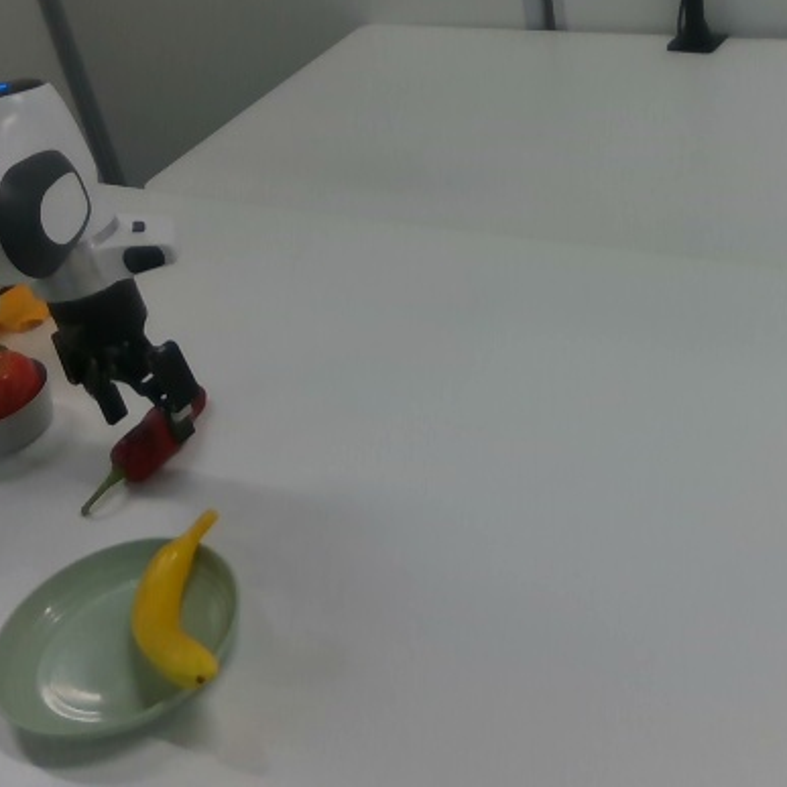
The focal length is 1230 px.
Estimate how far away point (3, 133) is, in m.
0.949
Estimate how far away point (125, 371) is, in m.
1.102
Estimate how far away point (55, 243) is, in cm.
94.0
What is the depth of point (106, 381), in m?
1.174
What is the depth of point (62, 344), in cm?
114.4
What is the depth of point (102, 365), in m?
1.127
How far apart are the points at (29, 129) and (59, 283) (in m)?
0.140
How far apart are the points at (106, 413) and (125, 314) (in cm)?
14.7
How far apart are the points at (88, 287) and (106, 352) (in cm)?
9.0
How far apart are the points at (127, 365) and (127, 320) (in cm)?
4.7
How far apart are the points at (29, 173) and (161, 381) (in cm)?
23.4
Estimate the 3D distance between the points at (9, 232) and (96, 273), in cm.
13.6
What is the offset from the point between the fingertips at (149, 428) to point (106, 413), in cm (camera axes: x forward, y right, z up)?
0.9, -4.3, 1.3
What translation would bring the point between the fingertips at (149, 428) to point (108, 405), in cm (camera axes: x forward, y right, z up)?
1.0, -4.2, 2.0
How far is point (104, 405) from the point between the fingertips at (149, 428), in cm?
4.9
